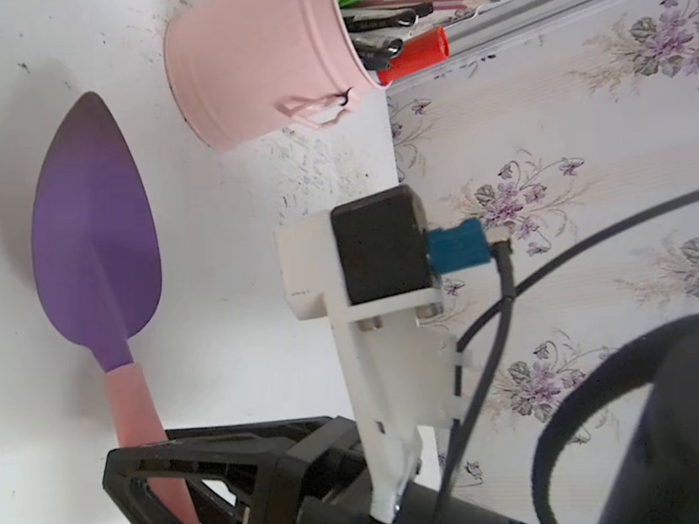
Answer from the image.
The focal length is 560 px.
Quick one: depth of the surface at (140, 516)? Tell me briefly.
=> From the viewpoint of this photo, the surface at (140, 516) is 20.3 cm away.
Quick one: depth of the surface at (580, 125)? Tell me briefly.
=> From the viewpoint of this photo, the surface at (580, 125) is 76.9 cm away.
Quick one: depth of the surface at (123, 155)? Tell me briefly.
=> From the viewpoint of this photo, the surface at (123, 155) is 24.5 cm away.
